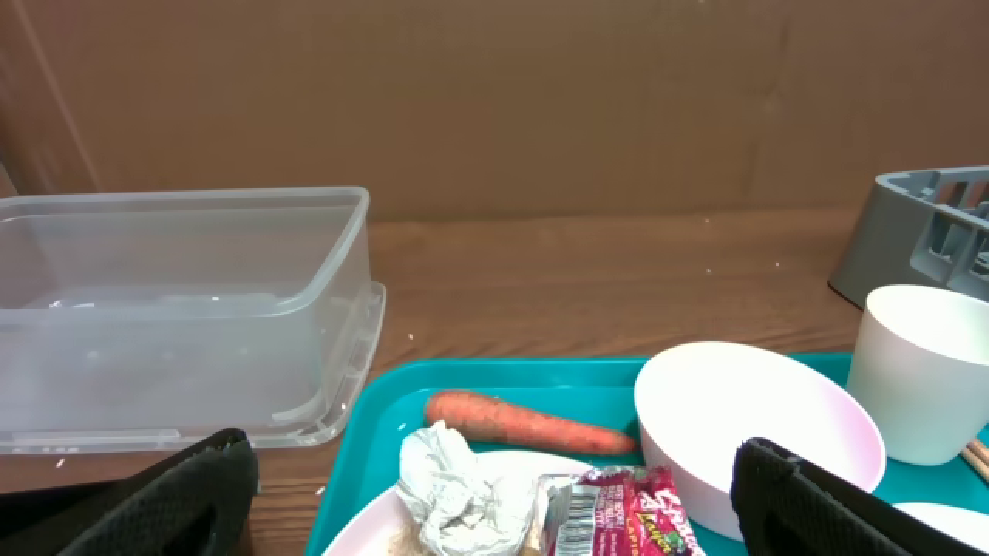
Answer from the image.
Question: Swiping the red shiny snack wrapper toward the gripper: left or right, from the camera's view?
(A) right
(B) left
Answer: B

Question: In a coordinate system for this image where y increases upward, would the white tissue get a lower y value than the orange carrot?
(A) no
(B) yes
Answer: B

Question: With y pointing up, when moving the mouse from the orange carrot to the white tissue, is the vertical offset negative or positive?
(A) negative
(B) positive
Answer: A

